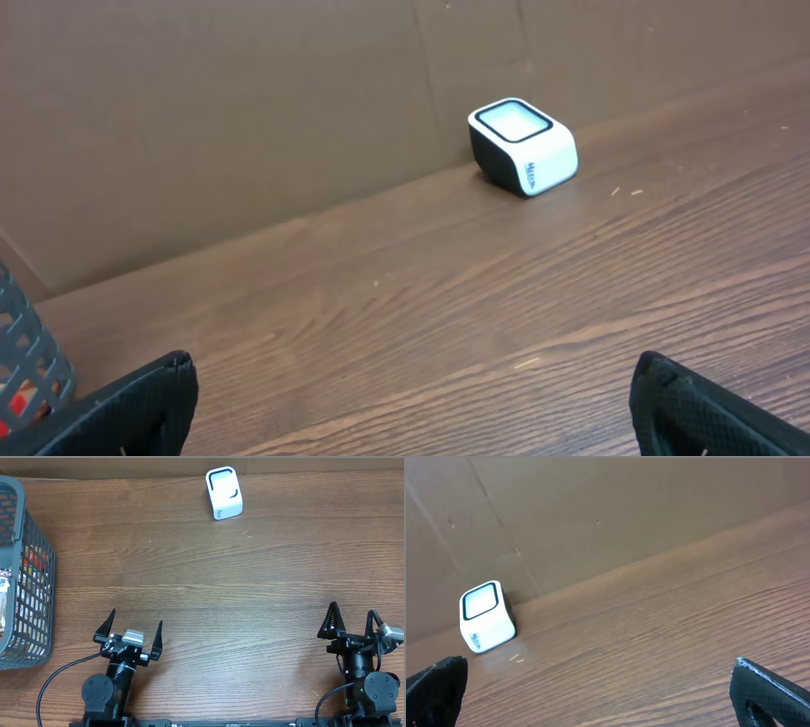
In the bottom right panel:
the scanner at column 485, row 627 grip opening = 3.7 in
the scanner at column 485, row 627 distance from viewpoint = 20.1 in
